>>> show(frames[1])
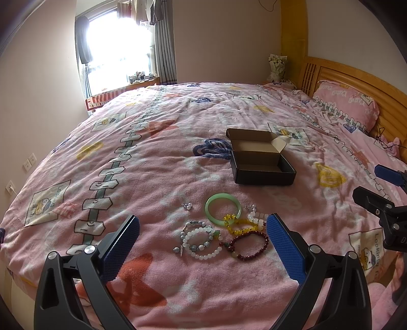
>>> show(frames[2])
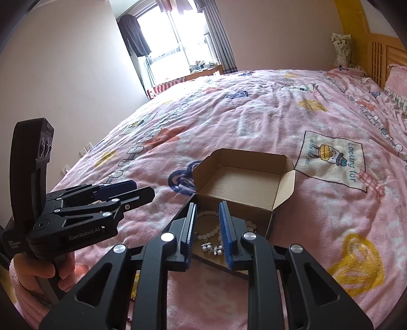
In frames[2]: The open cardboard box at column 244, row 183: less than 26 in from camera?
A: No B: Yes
B
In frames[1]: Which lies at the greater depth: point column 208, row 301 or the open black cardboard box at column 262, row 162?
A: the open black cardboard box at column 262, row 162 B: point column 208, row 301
A
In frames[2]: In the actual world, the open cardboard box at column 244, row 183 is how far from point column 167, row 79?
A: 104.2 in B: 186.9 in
A
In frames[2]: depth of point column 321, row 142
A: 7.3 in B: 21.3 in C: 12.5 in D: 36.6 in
C
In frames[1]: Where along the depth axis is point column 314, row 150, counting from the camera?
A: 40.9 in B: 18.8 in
B
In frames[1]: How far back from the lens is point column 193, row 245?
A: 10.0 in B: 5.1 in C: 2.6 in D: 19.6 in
A
